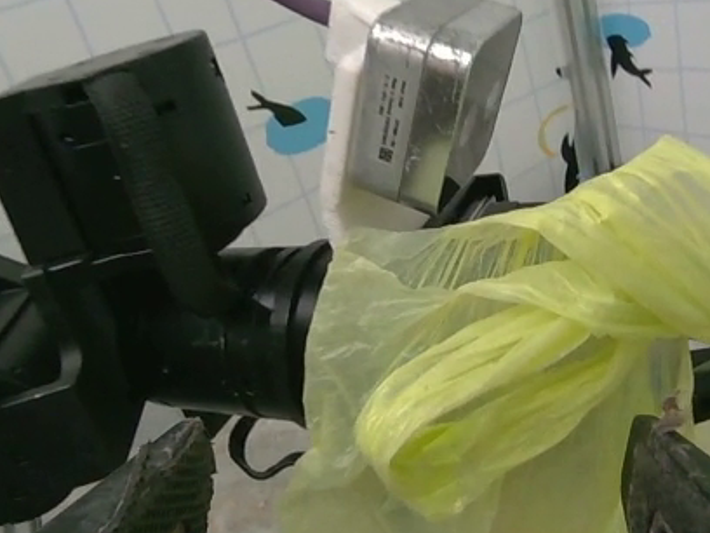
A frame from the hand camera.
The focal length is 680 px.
Taking depth into account, the spot at (641, 232) and the spot at (448, 441) are 4.7 centimetres apart.
The spot at (641, 232) is at a depth of 10.5 centimetres.
The spot at (555, 133) lies at roughly 84.2 centimetres from the camera.
The depth of the spot at (394, 439) is 11.3 centimetres.
A straight line from the spot at (394, 439) to the spot at (561, 330) would be 3.2 centimetres long.
Of the spot at (611, 49) and the spot at (448, 441), the more remote from the camera is the spot at (611, 49).
Seen from the camera, the spot at (561, 330) lies at a depth of 11.0 centimetres.
